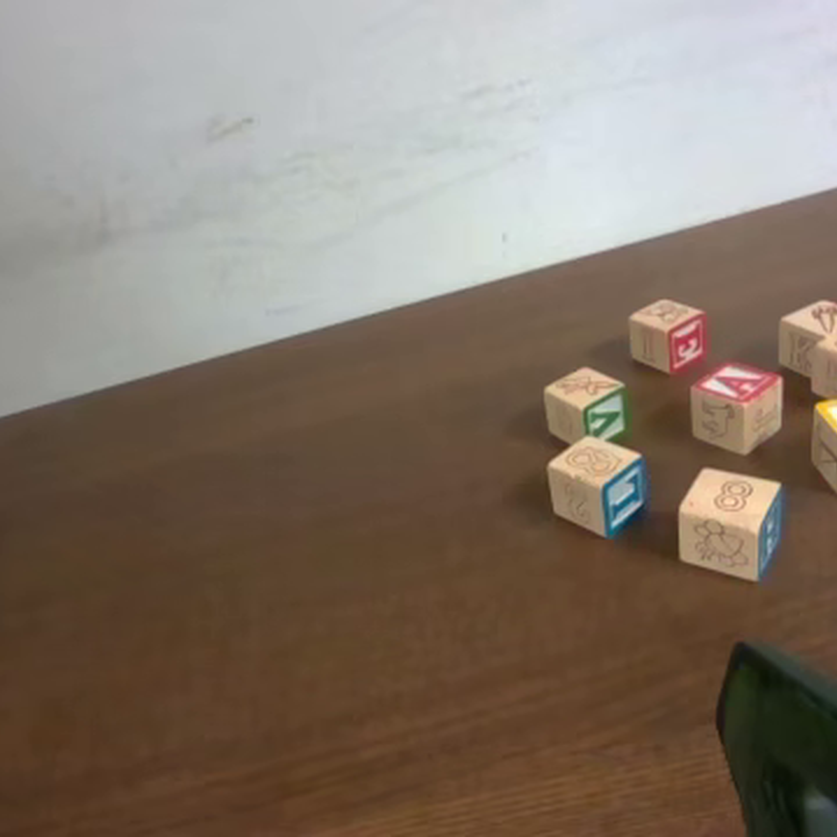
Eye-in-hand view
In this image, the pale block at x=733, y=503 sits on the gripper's right.
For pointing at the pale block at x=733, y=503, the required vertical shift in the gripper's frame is down.
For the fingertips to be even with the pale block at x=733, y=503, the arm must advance 18.3 centimetres.
